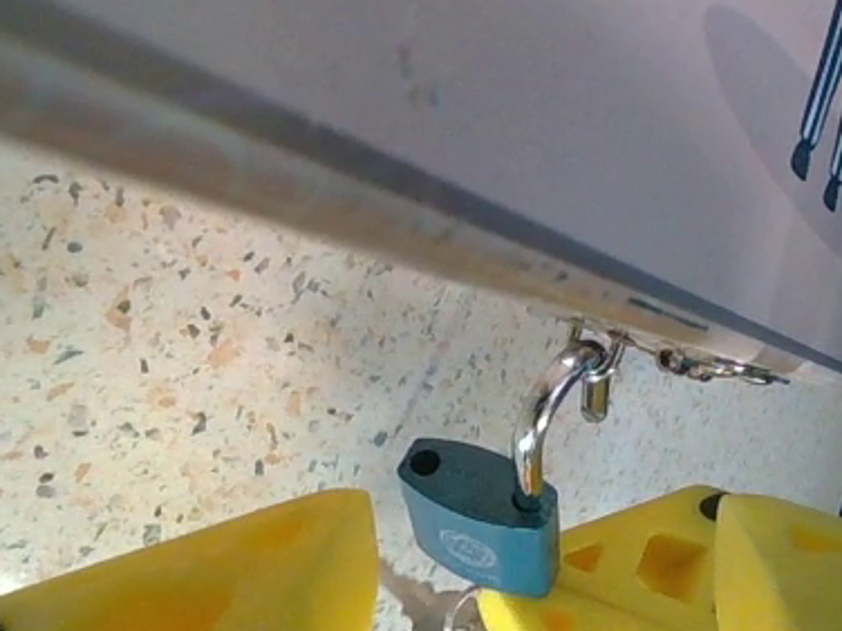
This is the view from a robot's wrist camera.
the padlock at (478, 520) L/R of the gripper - left
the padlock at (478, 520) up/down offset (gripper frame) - down 1.1 inches
